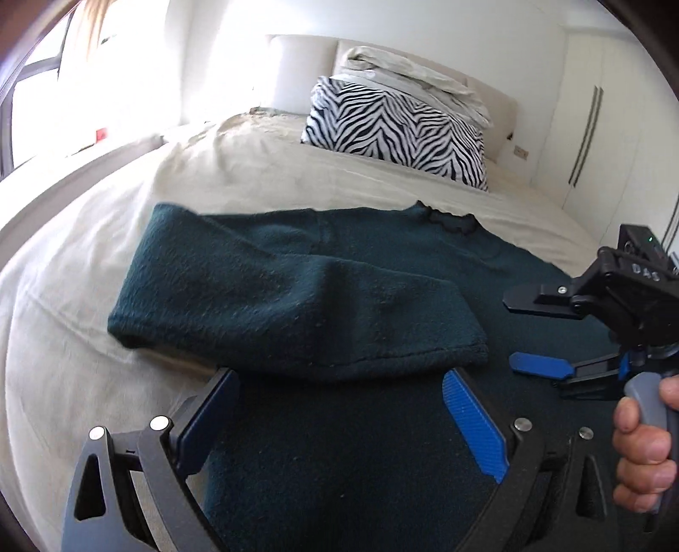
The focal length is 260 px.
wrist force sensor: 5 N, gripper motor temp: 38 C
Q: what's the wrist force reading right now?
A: The wrist force sensor reads 5 N.
Q: Give me the range from the camera to the cream-covered bed located at column 263, row 183. (Unit: cm)
A: approximately 34.8cm
Q: Which is the more distant of the dark teal knitted long-sleeved sweater located at column 382, row 446 and the zebra-striped pillow located at column 399, row 132?
A: the zebra-striped pillow
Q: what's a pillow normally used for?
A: It's for resting your head on, usually while sleeping.
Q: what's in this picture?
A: A dark garment lies partly folded on a cream-covered bed with a zebra-striped pillow at the far end, with gripper jaws in the foreground and a hand holding another gripper on the right.
